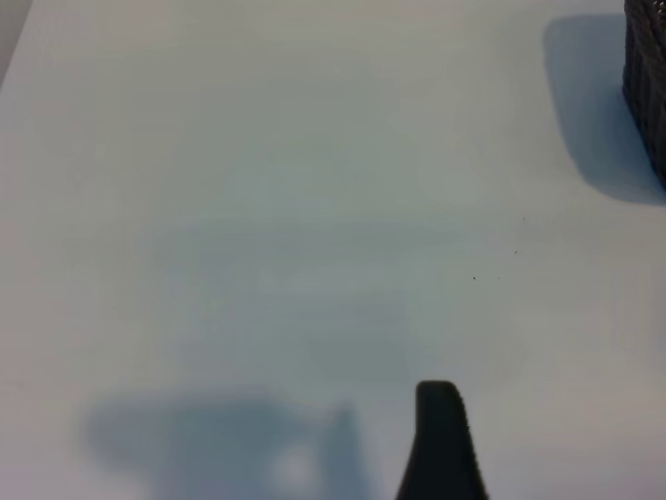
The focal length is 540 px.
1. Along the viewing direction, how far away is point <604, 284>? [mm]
~278 millimetres
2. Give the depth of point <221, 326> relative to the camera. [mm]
~269 millimetres
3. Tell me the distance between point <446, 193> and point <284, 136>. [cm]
~10.6 centimetres
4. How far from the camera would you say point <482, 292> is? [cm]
~27.6 centimetres
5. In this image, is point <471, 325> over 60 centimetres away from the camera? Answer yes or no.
no
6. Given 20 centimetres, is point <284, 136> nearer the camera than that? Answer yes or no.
no
